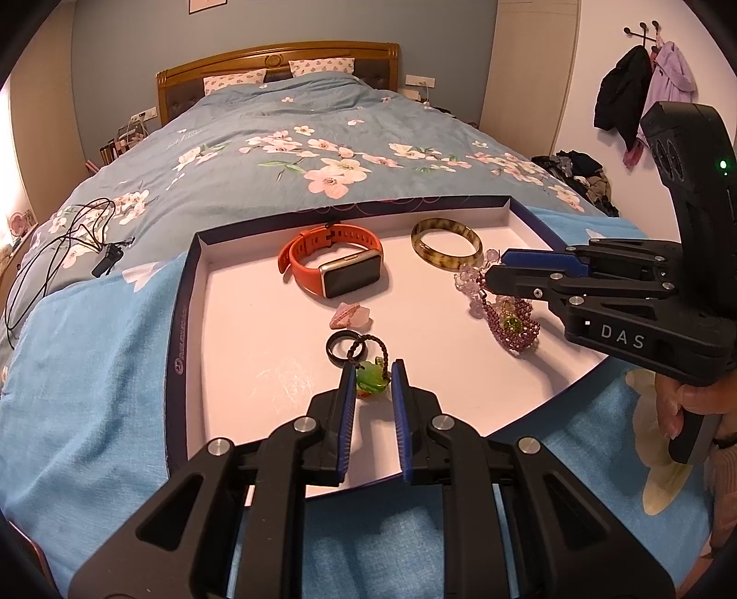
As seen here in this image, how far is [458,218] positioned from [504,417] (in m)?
0.184

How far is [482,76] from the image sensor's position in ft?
5.850

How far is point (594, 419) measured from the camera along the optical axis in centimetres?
12.8

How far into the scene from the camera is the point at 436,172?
557 mm

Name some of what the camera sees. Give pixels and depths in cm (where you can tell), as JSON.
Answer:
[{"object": "light blue towel", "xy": [92, 369]}, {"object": "amber bangle", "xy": [446, 242]}, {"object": "pink charm", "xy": [351, 316], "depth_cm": 16.7}, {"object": "white tray", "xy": [258, 350], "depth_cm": 15.4}, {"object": "orange smartwatch", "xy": [334, 267], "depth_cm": 17.0}, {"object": "black ring", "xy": [342, 348]}]

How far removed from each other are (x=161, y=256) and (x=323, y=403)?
13.84 inches

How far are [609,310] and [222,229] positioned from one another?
9.41 inches

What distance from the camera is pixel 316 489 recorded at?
102 millimetres

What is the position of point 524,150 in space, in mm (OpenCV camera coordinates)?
(1168, -1123, 1733)

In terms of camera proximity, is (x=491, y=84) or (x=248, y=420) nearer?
(x=248, y=420)

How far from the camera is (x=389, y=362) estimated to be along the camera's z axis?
155 millimetres

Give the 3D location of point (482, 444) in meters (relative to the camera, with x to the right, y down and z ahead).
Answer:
(0.030, 0.040, 0.066)

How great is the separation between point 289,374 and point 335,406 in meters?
0.066

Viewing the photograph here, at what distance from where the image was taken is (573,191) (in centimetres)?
65.2

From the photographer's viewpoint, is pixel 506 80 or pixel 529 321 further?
pixel 506 80

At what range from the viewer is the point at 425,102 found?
1.784 meters

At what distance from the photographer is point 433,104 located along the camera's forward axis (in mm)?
1956

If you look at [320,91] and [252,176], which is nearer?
[252,176]
